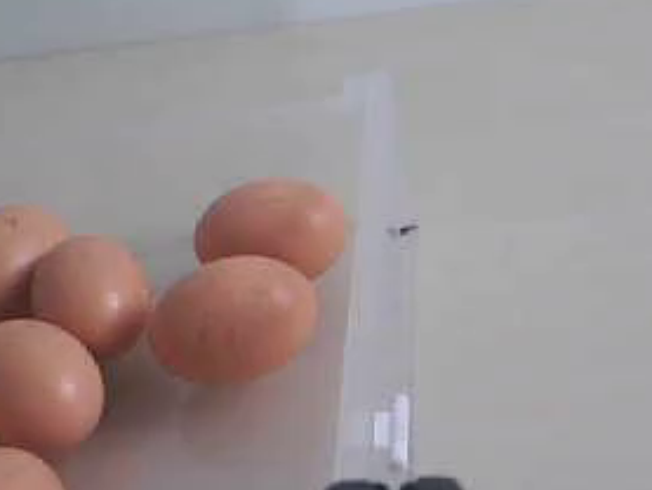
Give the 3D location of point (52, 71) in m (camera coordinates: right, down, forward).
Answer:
(-0.160, -0.102, 0.693)

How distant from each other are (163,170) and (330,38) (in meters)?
0.22

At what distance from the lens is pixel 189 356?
390mm

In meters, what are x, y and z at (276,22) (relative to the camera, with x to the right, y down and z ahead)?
(-0.029, -0.133, 0.695)

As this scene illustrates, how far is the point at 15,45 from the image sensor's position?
71.5 cm

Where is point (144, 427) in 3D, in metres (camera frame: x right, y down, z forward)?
(-0.063, 0.064, 0.410)

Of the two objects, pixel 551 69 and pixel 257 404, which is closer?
pixel 257 404

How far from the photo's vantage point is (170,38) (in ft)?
2.32

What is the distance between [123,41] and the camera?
708mm

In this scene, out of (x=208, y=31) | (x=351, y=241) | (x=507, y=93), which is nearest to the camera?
(x=351, y=241)

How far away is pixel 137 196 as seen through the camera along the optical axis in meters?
0.49

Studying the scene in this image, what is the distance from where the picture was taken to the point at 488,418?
0.39 m

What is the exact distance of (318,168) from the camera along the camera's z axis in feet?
1.56

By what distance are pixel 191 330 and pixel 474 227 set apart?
0.15 meters

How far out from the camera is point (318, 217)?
42.9 cm

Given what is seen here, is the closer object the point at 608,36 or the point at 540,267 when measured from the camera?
the point at 540,267

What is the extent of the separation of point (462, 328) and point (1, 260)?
175mm

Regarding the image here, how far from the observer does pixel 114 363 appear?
44.2 centimetres

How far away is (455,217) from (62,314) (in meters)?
0.17

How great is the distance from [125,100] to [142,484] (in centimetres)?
30.9

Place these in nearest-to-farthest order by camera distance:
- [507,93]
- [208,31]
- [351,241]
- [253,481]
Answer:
[253,481] < [351,241] < [507,93] < [208,31]

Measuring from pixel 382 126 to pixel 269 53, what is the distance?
0.24 metres

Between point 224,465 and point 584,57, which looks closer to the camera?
point 224,465
